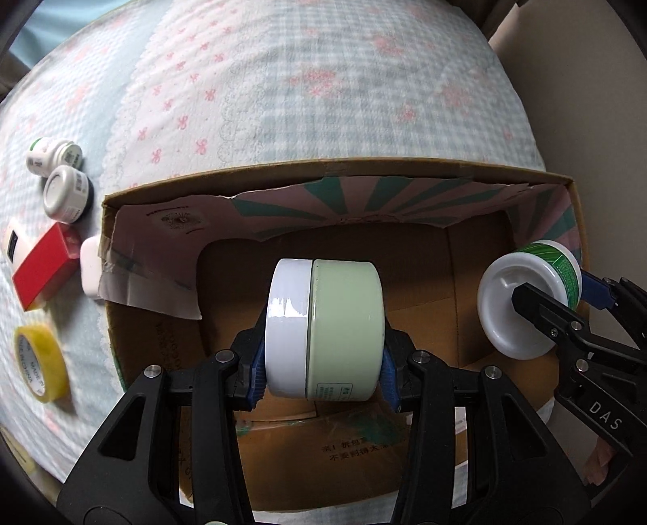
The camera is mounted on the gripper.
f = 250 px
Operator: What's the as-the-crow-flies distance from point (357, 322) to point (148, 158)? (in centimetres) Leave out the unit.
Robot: 24.1
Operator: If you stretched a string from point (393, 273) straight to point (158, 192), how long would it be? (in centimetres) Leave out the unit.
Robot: 17.3
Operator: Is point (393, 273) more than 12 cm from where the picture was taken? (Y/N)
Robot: Y.
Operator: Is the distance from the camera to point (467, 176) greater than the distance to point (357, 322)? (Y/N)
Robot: Y.
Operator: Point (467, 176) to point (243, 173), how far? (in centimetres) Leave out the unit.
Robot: 11.1
